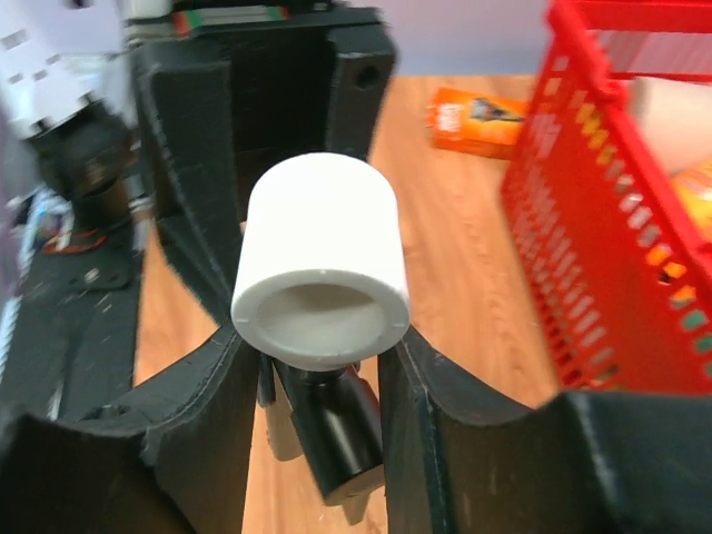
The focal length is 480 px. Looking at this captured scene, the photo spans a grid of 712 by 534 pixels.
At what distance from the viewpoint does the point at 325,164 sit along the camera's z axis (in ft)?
0.33

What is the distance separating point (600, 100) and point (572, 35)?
74mm

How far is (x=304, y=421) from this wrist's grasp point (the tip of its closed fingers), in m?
0.03

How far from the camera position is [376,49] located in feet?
0.45

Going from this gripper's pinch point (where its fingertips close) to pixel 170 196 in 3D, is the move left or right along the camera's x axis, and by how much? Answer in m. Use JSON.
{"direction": "left", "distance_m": 0.046}

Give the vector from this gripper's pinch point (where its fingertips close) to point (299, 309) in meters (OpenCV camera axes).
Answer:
(0.006, -0.008, -0.047)

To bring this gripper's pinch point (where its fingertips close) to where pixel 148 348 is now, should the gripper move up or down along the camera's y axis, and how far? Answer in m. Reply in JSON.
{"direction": "down", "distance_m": 0.062}

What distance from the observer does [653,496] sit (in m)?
0.03

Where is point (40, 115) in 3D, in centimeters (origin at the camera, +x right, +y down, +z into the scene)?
(-26.2, -12.6, 37.2)

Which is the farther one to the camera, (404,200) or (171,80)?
(404,200)

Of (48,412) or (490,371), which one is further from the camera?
(490,371)

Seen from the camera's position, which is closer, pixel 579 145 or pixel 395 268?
pixel 395 268

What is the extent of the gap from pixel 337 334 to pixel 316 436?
55mm

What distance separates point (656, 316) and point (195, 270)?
308 millimetres

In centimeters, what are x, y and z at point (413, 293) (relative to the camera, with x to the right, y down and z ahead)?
(6.1, 2.8, 52.4)

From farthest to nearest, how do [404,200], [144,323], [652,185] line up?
[404,200], [144,323], [652,185]

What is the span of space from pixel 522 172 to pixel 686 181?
0.522ft

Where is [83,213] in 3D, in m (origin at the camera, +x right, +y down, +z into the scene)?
(-0.281, -0.056, 0.470)

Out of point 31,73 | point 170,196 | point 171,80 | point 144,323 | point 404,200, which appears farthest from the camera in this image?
point 404,200

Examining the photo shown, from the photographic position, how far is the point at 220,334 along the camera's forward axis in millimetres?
117

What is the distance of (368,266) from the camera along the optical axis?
0.284 ft

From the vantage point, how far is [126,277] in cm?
47.7

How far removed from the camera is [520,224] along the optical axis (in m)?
0.55

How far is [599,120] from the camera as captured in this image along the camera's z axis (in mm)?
380

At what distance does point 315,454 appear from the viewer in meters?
0.14

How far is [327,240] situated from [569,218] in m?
0.41

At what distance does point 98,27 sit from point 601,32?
628 millimetres
